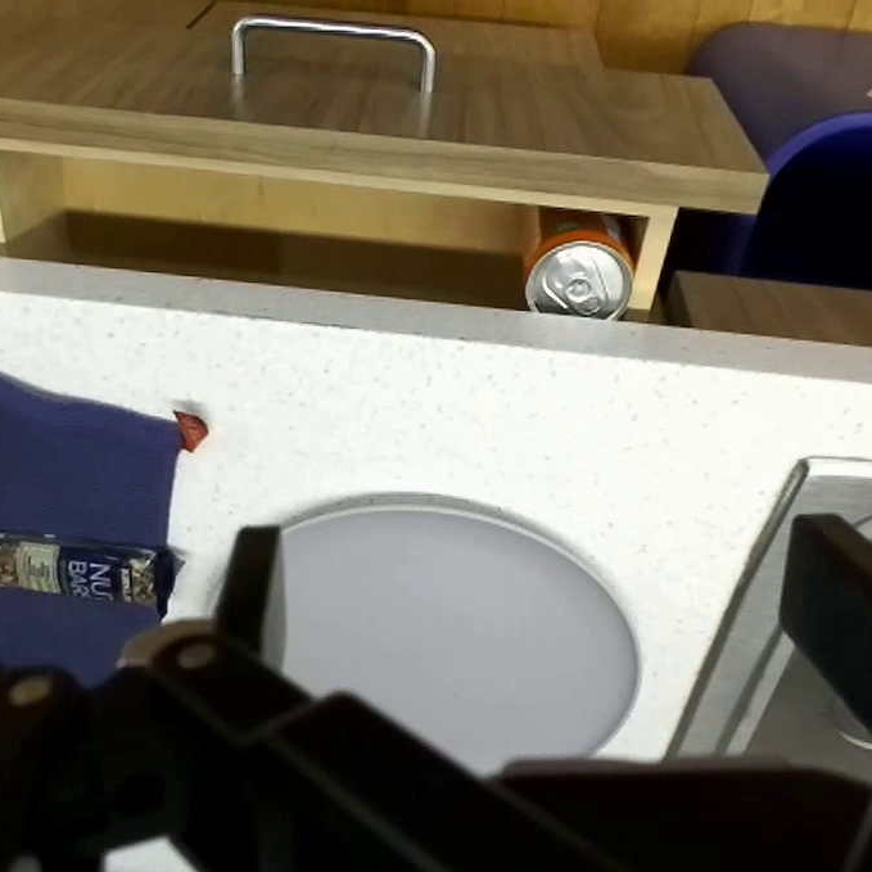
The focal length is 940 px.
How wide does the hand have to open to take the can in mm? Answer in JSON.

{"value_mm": 53}

